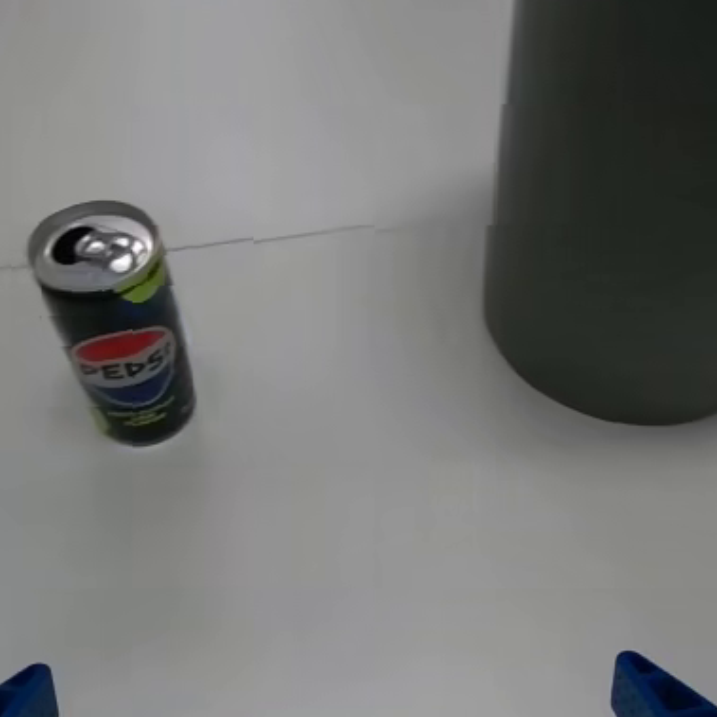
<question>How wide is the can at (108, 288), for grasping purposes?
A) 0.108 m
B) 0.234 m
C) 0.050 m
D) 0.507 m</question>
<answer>C)</answer>
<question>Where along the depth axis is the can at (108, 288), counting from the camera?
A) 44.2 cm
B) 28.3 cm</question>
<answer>B)</answer>
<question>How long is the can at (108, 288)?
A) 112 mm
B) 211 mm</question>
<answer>A)</answer>
